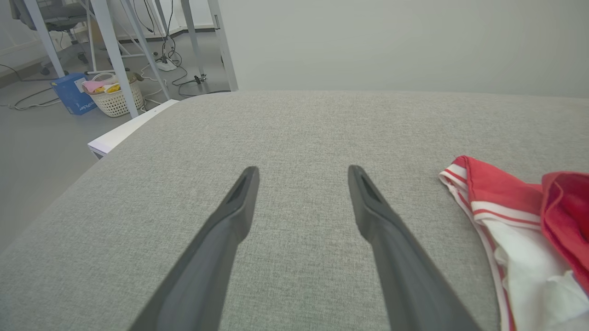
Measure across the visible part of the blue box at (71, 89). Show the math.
Real size ~ 22.6 cm
Opposite edges: (66, 75), (82, 114)
Size in the image = sqrt((82 - 66)**2 + (114 - 75)**2) = 42 px
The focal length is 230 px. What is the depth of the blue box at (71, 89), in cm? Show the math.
Distance from the camera = focal length * real size / size in the image = 230 * 22.6 / 42 = 123.8 cm
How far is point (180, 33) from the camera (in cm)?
266.1
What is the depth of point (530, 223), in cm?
15.6
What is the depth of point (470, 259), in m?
0.16
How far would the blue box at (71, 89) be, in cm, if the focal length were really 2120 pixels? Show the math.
Distance from the camera = focal length * real size / size in the image = 2120 * 22.6 / 42 = 1140.8 cm
